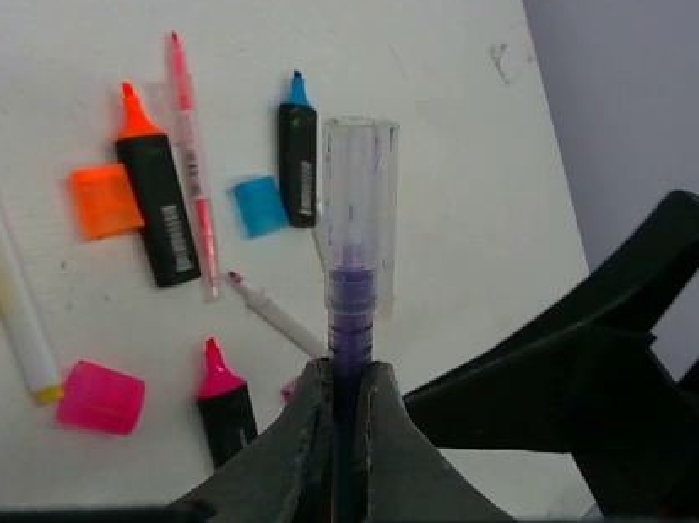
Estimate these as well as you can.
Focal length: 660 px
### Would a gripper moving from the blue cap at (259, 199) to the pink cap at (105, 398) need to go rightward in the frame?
No.

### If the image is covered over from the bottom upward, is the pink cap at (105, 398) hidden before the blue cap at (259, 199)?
Yes.

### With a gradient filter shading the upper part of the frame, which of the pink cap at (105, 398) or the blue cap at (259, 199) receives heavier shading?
The blue cap.

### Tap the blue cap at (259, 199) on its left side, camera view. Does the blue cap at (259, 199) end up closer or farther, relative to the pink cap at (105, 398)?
Farther.

